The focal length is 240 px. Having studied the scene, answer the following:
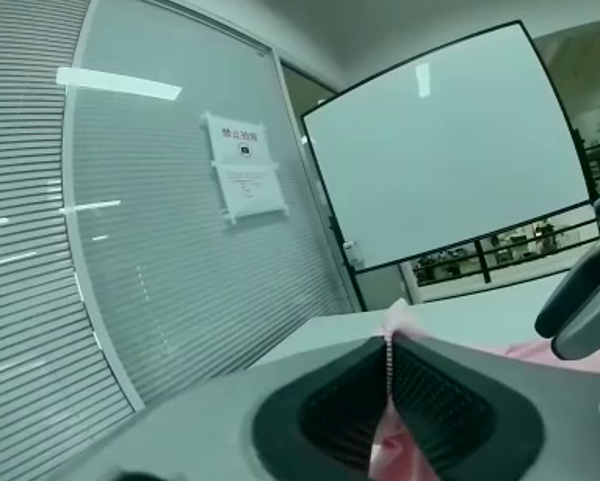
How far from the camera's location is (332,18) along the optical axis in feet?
6.220

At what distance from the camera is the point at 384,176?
3.310 feet

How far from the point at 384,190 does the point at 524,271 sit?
1.752m

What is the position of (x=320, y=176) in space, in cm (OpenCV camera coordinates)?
(9.6, -33.2, 120.6)

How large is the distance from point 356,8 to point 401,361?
293.2cm

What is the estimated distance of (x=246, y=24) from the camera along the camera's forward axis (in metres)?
1.251

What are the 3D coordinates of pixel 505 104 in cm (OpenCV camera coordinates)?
(80.3, -57.6, 62.8)

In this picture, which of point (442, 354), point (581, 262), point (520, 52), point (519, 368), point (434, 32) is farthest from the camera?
point (434, 32)

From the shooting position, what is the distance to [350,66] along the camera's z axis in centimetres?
199.6

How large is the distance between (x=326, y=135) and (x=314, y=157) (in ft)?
0.436

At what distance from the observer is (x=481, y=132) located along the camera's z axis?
717mm

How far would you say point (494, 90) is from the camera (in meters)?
0.641

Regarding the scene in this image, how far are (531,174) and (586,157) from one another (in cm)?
27.6

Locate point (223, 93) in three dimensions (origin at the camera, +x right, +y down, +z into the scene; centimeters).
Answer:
(-41.0, -69.2, 106.8)

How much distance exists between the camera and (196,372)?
736mm

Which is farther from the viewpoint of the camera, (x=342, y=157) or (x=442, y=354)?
(x=342, y=157)

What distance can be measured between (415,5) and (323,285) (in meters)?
2.693

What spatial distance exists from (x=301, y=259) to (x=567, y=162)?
1.316 meters

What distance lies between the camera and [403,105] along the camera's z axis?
0.890 metres

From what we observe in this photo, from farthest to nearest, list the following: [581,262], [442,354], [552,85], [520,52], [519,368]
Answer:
1. [520,52]
2. [552,85]
3. [581,262]
4. [442,354]
5. [519,368]

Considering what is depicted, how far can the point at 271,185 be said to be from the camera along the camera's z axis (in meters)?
1.161

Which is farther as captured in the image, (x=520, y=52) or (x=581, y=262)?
(x=520, y=52)

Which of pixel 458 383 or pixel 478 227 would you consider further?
pixel 478 227
